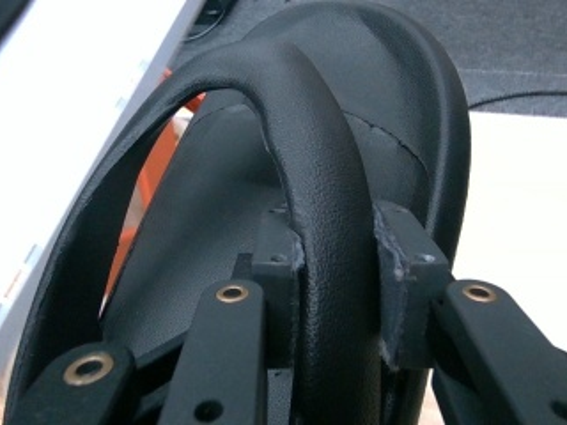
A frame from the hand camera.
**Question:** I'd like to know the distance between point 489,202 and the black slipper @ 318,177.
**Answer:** About 26 cm

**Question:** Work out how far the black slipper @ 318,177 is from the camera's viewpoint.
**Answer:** About 8 cm

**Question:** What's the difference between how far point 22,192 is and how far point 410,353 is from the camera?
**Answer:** About 12 cm

